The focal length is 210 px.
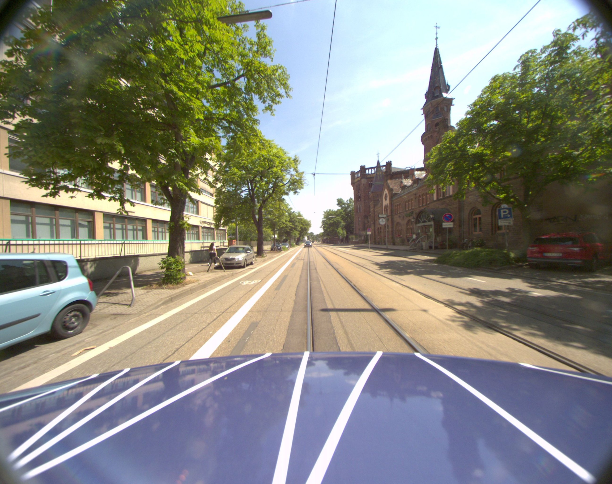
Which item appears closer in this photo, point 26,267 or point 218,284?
point 26,267

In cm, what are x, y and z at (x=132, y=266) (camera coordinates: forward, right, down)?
(1087, -882, 112)

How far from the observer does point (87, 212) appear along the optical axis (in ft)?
58.2

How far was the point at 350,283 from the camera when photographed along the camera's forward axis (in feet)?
27.6

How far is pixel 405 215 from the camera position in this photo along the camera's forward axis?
32672mm

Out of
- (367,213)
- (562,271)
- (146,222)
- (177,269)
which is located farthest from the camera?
(367,213)

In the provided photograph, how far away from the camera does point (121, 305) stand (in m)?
6.06

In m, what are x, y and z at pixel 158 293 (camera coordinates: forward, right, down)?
(7.13, -4.95, 1.61)

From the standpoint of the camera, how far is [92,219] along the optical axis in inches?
714

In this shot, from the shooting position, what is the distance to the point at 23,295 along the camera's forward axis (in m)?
3.38

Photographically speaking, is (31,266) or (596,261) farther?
(596,261)

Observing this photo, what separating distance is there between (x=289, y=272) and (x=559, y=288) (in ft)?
34.0

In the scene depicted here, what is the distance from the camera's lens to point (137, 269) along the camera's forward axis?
36.6 feet

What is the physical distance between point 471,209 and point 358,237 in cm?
4519

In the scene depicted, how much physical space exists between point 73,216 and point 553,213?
34800mm

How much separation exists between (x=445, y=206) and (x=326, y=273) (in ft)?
62.0

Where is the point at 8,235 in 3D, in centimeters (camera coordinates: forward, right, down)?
(1292, -1794, -55)

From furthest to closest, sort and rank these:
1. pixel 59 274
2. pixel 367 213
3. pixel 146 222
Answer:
pixel 367 213
pixel 146 222
pixel 59 274

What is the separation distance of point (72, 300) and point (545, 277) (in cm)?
1456

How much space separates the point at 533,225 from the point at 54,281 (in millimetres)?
22861

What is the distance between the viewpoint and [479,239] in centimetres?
1890

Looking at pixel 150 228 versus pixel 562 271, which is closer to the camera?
pixel 562 271

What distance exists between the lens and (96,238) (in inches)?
718
